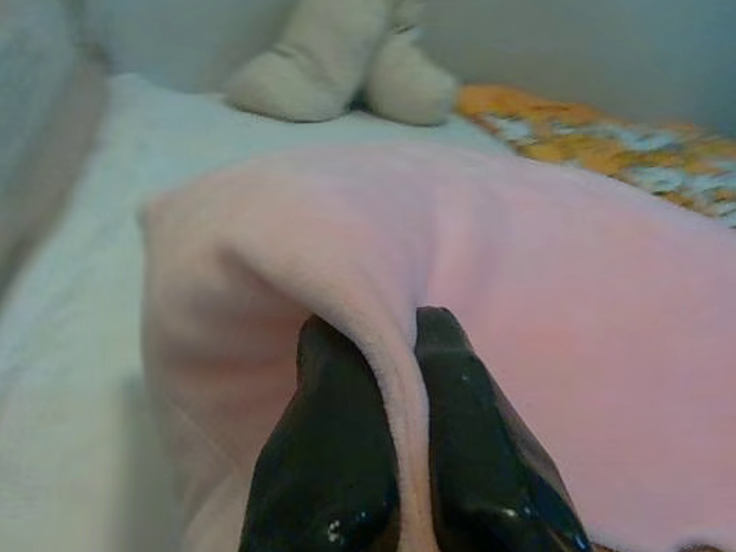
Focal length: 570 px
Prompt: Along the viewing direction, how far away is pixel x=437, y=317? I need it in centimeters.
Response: 8 centimeters or so.

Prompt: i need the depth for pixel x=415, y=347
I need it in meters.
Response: Maybe 0.07 meters.

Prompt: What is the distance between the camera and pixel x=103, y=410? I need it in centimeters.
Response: Roughly 40 centimeters from the viewpoint.

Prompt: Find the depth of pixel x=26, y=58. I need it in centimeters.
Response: It's 61 centimeters away.

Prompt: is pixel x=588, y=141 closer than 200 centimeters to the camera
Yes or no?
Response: yes

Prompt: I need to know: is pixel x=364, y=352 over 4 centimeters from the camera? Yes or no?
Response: yes

